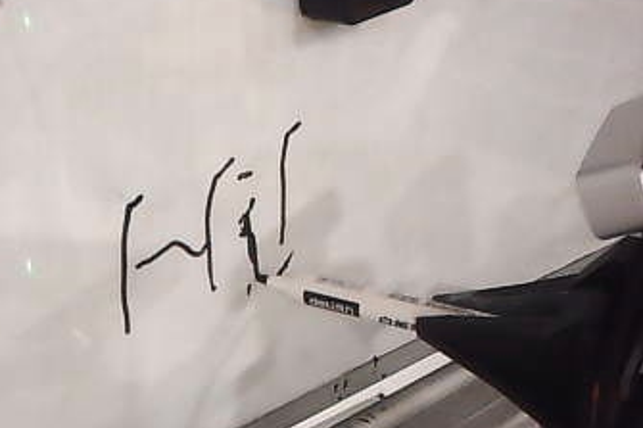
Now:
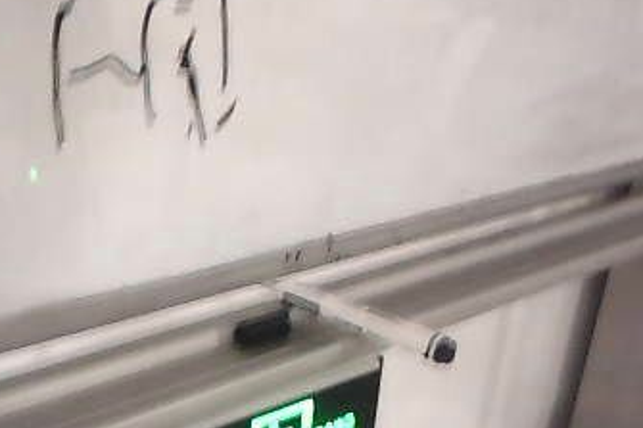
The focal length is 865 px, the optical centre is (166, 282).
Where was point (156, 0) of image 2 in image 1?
[219, 178]
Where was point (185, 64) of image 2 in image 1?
[245, 231]
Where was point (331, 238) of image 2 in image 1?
[376, 361]
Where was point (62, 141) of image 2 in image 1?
[128, 328]
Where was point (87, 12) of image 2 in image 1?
[154, 203]
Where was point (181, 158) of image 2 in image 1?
[240, 317]
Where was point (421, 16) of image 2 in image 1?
[464, 137]
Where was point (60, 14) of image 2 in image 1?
[129, 209]
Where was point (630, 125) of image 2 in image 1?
out of view
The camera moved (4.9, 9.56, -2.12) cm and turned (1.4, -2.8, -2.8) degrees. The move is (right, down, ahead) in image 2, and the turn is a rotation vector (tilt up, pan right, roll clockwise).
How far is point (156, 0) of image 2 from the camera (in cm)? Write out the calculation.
Same point in image 1: (219, 178)
Lens distortion: small
With the camera's turn undone = (219, 178) rotated by (-1.4, 2.8, 2.8) degrees = (266, 203)
Disparity in y = 203 - 0 = 203 px
Pixels from centre = 203 - 282 = -79 px
Depth = (focal length × move down - pixels from centre × move ahead) / disparity = (865 × 9.56 - (-79) × (-2.12)) / 203 = (8269.4 - 167.48) / 203 = 8101.92 / 203 = 39.9 cm
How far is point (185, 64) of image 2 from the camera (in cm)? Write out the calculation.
Same point in image 1: (245, 231)
Lens distortion: small
With the camera's turn undone = (245, 231) rotated by (-1.4, 2.8, 2.8) degrees = (290, 257)
Disparity in y = 257 - 64 = 193 px
Pixels from centre = 257 - 282 = -25 px
Depth = (focal length × move down - pixels from centre × move ahead) / disparity = (865 × 9.56 - (-25) × (-2.12)) / 193 = (8269.4 - 53) / 193 = 8216.4 / 193 = 42.6 cm
